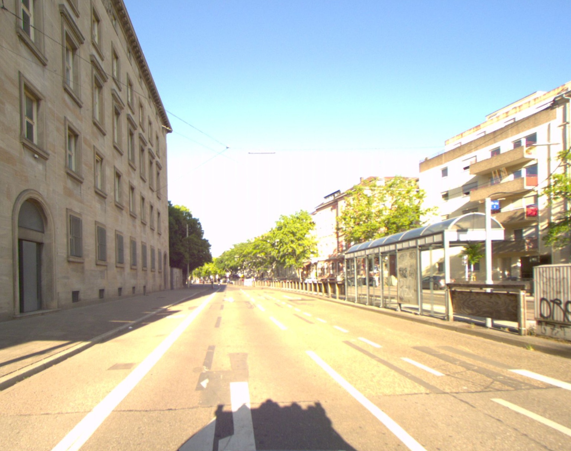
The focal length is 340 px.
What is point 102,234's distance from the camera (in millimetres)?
18275

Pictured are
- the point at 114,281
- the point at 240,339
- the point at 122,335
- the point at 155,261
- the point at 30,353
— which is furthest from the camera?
the point at 155,261

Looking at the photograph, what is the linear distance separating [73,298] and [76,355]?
9.62 m

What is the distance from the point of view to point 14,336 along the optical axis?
7.74m

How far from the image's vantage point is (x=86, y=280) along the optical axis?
622 inches

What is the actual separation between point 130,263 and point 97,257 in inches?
247

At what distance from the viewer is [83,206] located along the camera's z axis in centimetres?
1618

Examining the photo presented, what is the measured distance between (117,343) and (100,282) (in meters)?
11.2

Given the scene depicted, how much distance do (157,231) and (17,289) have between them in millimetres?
23734

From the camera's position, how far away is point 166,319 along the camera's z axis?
13.3 m

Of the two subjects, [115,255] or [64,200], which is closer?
[64,200]

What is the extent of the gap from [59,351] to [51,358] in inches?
24.3

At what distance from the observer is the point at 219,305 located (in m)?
19.5

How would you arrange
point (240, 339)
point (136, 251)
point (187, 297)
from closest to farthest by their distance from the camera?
point (240, 339) → point (136, 251) → point (187, 297)

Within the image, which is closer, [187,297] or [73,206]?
[73,206]

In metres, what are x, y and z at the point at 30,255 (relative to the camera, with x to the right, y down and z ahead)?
(-9.81, 1.01, 11.57)

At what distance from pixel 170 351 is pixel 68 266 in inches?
395

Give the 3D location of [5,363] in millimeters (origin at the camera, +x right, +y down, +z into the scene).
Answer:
(-5439, 2600, 5433)

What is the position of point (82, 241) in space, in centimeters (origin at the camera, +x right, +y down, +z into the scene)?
(-1016, 68, 1558)

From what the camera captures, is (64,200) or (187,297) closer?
(64,200)

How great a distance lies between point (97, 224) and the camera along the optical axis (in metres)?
17.6

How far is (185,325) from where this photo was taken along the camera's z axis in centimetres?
1127

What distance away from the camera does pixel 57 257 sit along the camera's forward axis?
13066 millimetres
